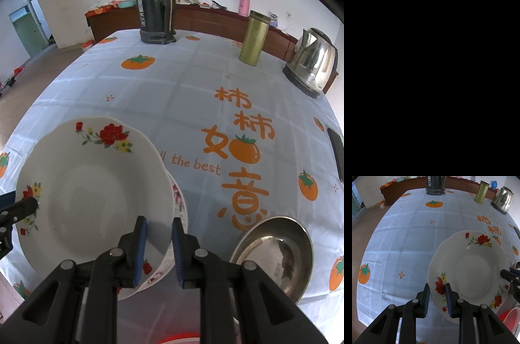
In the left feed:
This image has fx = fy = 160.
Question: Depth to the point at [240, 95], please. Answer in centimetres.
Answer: 30.2 centimetres

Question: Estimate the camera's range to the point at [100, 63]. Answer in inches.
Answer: 14.7 inches

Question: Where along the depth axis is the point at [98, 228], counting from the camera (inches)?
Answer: 5.4 inches

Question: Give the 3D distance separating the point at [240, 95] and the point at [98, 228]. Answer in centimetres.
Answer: 35.1 centimetres

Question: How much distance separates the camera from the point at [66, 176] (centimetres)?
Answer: 15.0 centimetres

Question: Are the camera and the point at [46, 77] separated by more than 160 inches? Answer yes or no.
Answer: no

